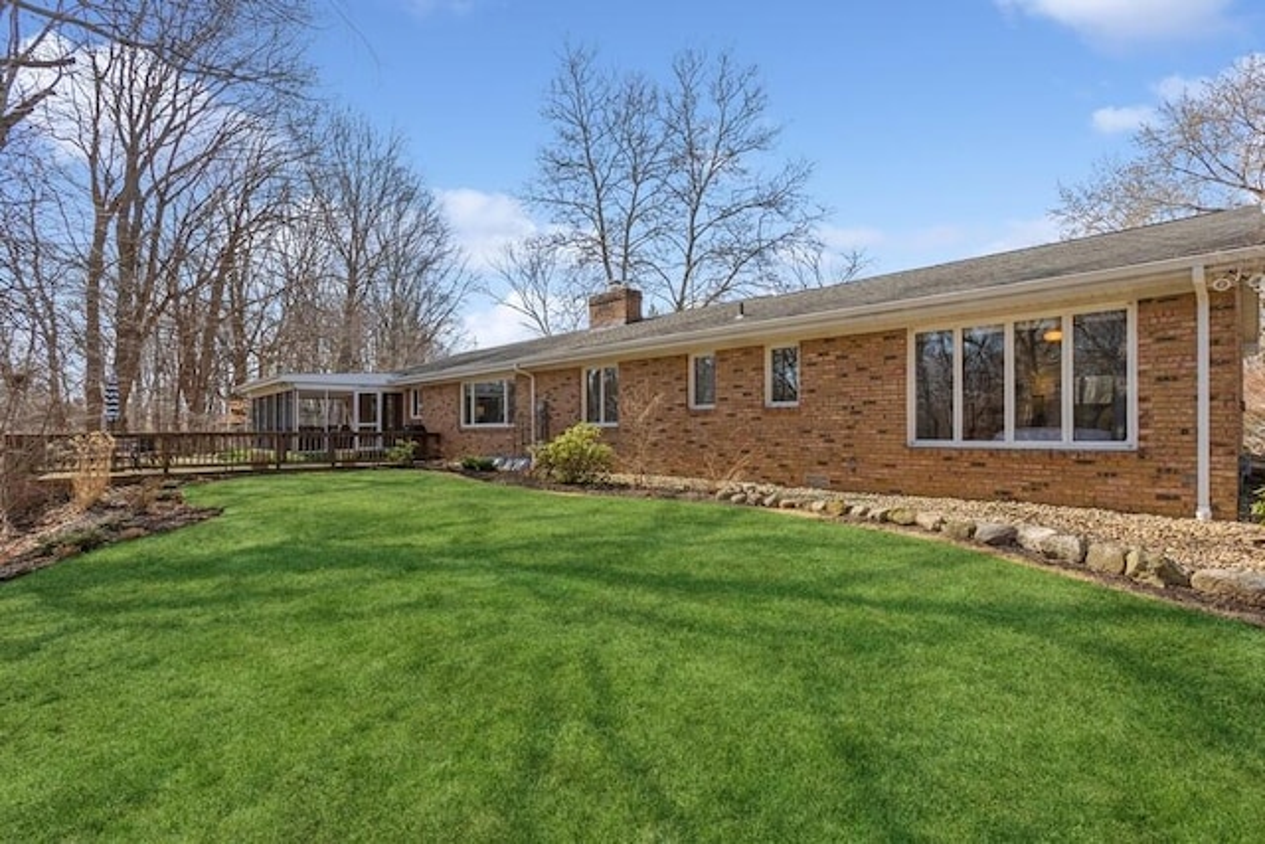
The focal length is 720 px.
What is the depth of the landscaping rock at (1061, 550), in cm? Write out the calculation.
Edge pixels: (1043, 548), (1085, 548)
Real size: about 32.7 cm
Apparent size = 1085 - 1043 = 42 px
Depth = focal length * real size / apparent size = 720 * 32.7 / 42 = 560.6 cm
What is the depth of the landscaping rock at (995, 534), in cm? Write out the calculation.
Edge pixels: (974, 531), (1016, 537)
Real size: about 36.5 cm
Apparent size = sqrt((1016 - 974)^2 + (537 - 531)^2) = 42 px
Depth = focal length * real size / apparent size = 720 * 36.5 / 42 = 625.7 cm
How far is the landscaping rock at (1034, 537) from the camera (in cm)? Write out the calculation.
Edge pixels: (1016, 532), (1057, 532)
Real size: about 33.3 cm
Apparent size = 1057 - 1016 = 41 px
Depth = focal length * real size / apparent size = 720 * 33.3 / 41 = 584.8 cm
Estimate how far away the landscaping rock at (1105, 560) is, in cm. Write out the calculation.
Edge pixels: (1084, 558), (1126, 558)
Real size: about 30.4 cm
Apparent size = 1126 - 1084 = 42 px
Depth = focal length * real size / apparent size = 720 * 30.4 / 42 = 521.1 cm
